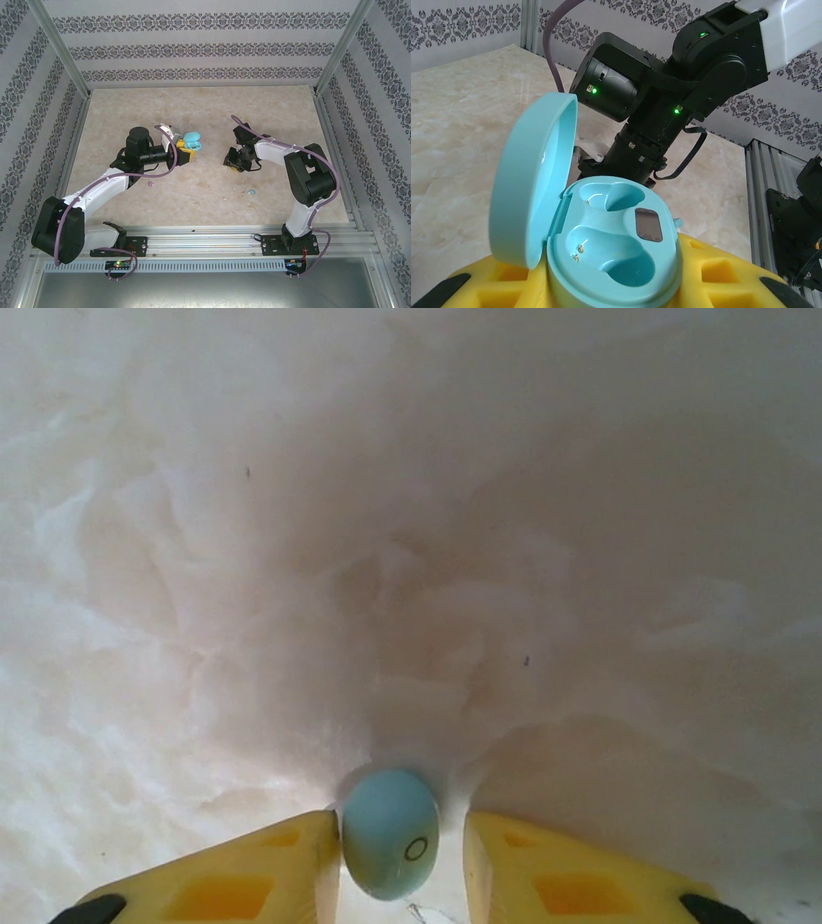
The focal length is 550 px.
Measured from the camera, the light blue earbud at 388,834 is 8.2 cm away.
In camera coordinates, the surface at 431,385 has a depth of 6.8 cm.
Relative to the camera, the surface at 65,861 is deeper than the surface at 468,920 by 5.5 cm.
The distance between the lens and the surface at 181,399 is 8.2 cm.
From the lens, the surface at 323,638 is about 8.8 cm away.
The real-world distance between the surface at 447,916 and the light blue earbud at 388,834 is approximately 3.1 cm.
